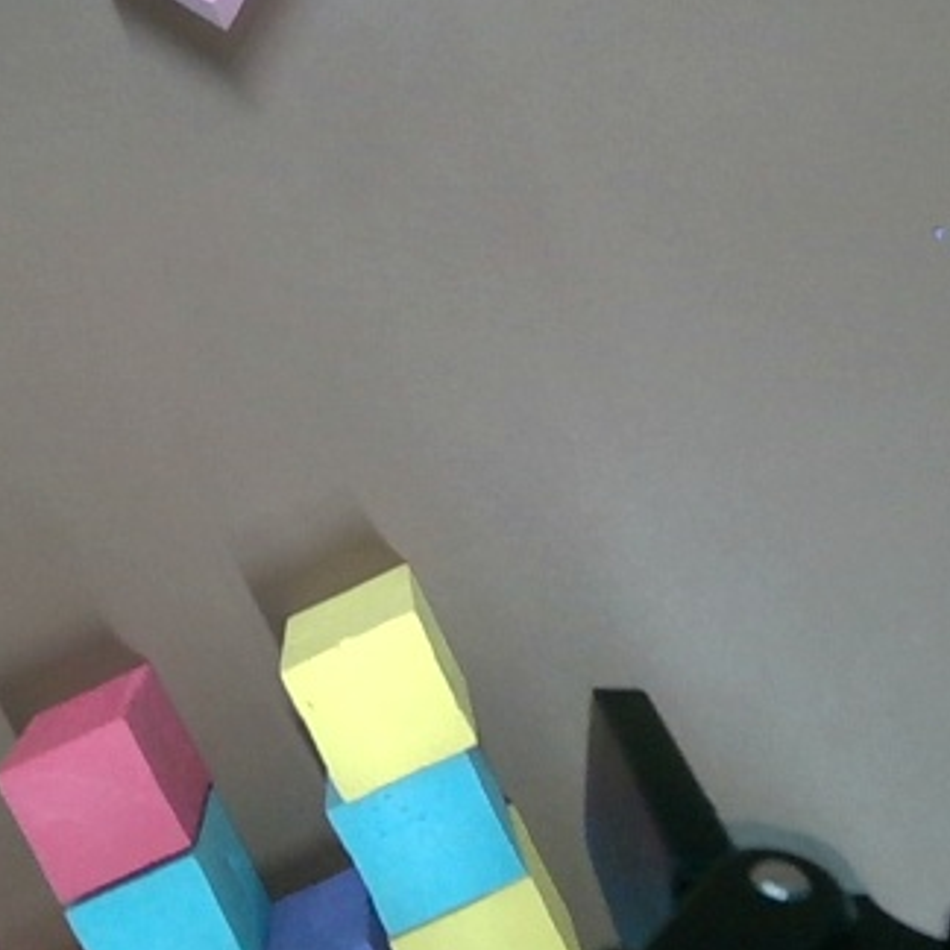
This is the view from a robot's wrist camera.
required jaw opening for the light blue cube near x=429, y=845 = 64 mm
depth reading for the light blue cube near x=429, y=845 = 445 mm
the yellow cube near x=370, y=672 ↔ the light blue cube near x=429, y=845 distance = 75 mm
